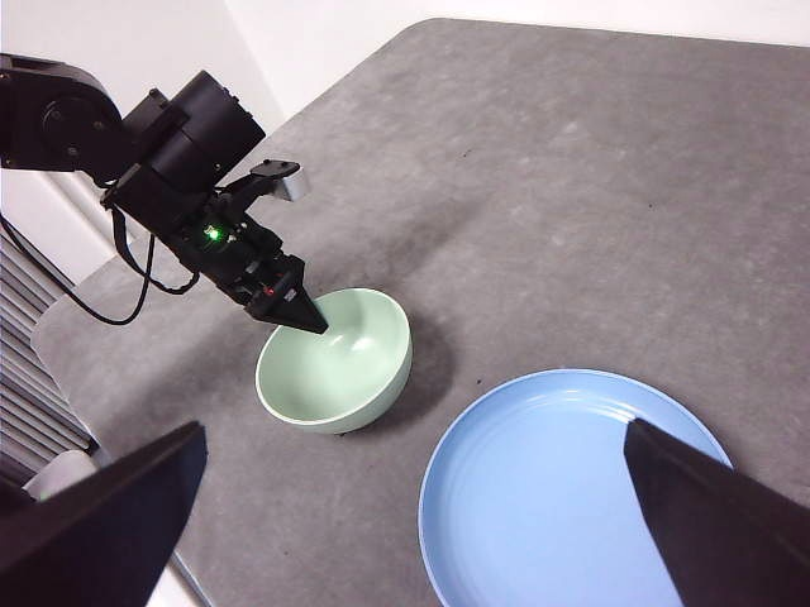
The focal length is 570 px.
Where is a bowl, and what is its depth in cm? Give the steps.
Pixel: (330, 382)
Endpoints: (273, 413), (405, 315)
Size in pixels = √((405 − 273)² + (413 − 315)²) = 164 px
True size ≈ 13.4 cm
Distance = focal length × true size ÷ size in pixels = 570 × 13.4 ÷ 164 = 46.6 cm
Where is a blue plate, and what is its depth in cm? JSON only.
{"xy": [529, 515], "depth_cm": 38.4}
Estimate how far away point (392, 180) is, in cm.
69.8
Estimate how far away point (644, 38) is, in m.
0.733
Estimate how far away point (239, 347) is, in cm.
58.3
